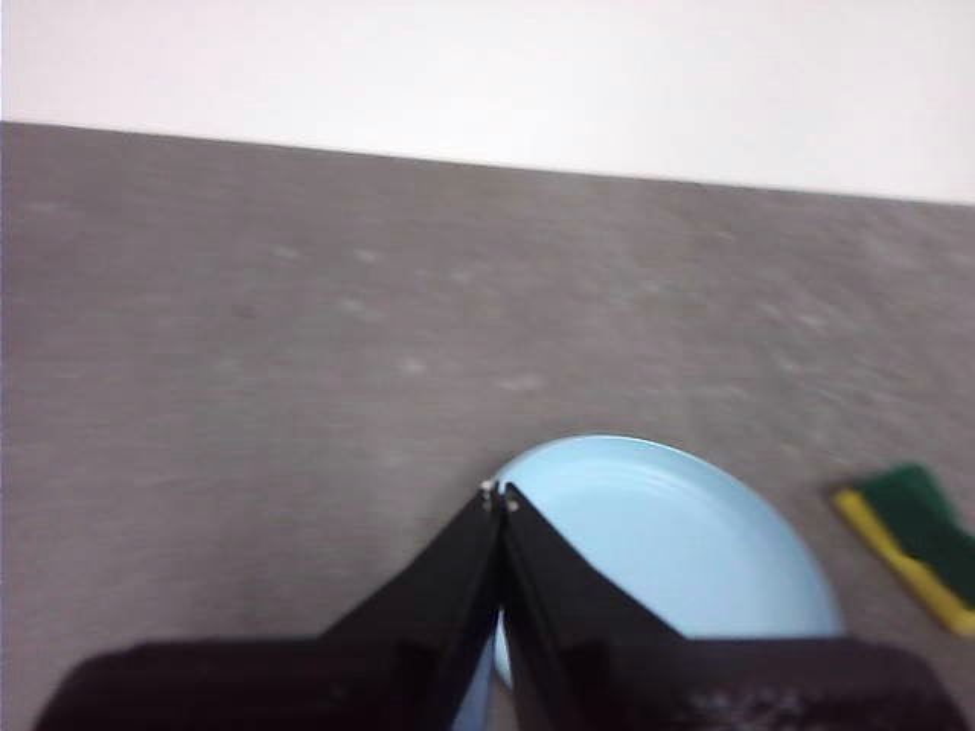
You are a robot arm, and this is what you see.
Input: How much do the fingers need to go left or right to get in line with the sponge, in mm?
Output: For the sponge: 256 mm to the right.
Input: Left or right: which way must the jaws travel to line up with the plate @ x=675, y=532?
Output: Should be right.
Input: wrist view, how much up or down to line the jaws with the sponge, in mm?
Output: A correction of 170 mm down.
